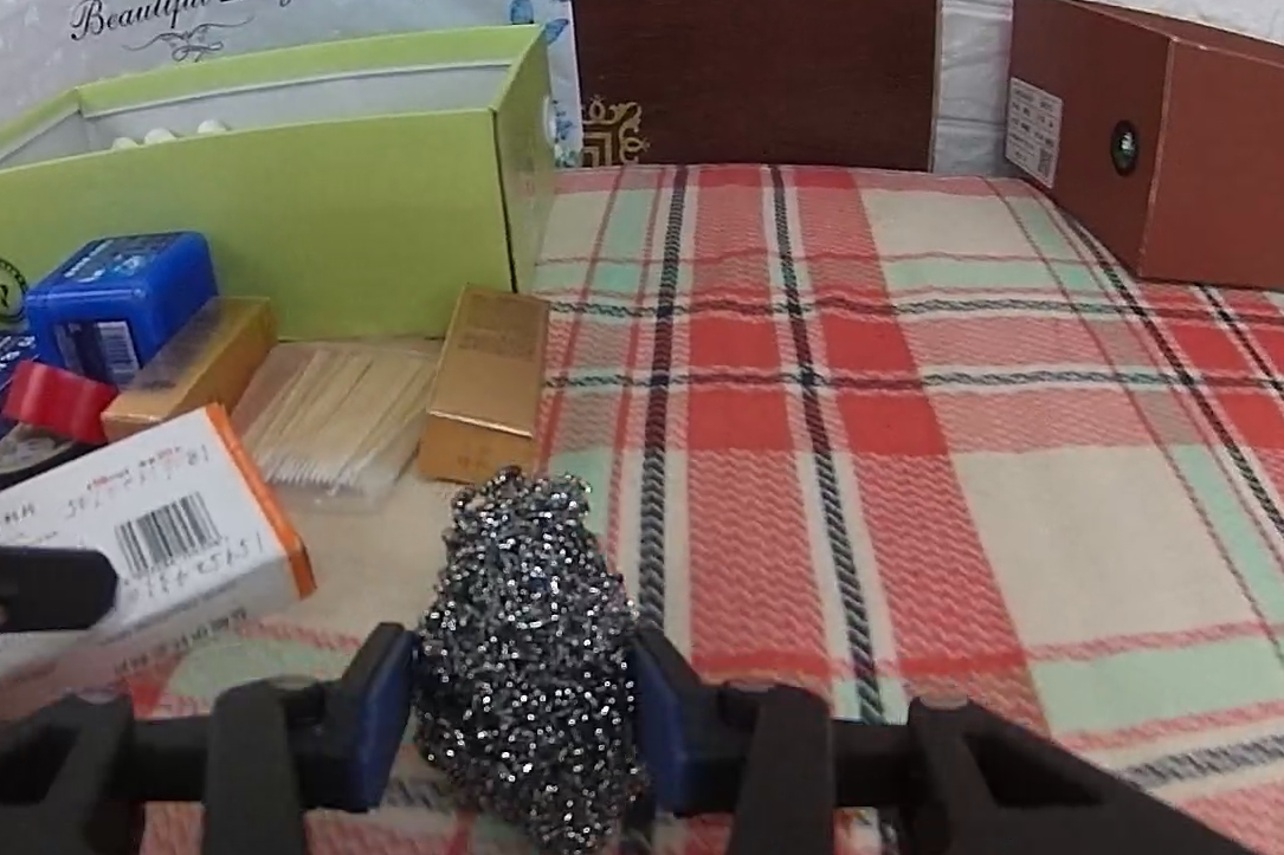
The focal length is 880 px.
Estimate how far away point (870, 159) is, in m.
0.464
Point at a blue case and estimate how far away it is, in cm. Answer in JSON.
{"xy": [123, 305], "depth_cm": 27.4}
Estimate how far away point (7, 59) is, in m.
0.505
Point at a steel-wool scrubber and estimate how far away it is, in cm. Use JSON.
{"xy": [531, 654], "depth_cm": 13.1}
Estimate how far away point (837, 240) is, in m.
0.366
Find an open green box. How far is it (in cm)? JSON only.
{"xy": [277, 199], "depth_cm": 30.1}
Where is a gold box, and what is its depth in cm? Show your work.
Pixel: (486, 382)
Endpoints: (432, 380), (541, 397)
Size in the image = sqrt((541 - 432)^2 + (397 - 380)^2) = 110 px
True size ≈ 3.2 cm
Distance = focal length * true size / size in the image = 880 * 3.2 / 110 = 25.6 cm
